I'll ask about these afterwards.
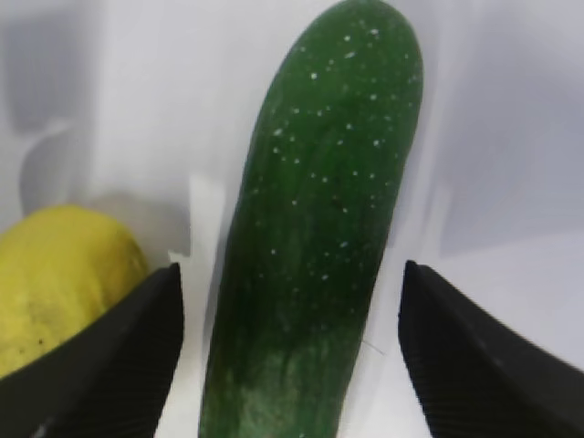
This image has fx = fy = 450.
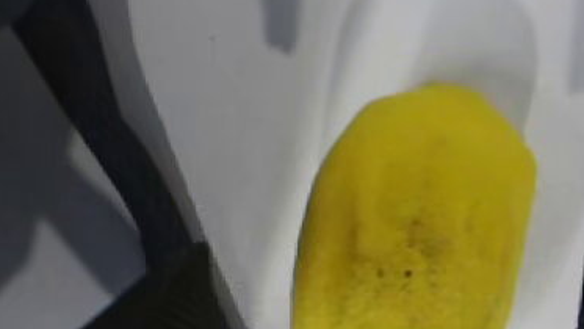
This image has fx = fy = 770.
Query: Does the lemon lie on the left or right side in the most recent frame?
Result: right
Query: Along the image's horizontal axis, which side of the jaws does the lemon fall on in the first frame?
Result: left
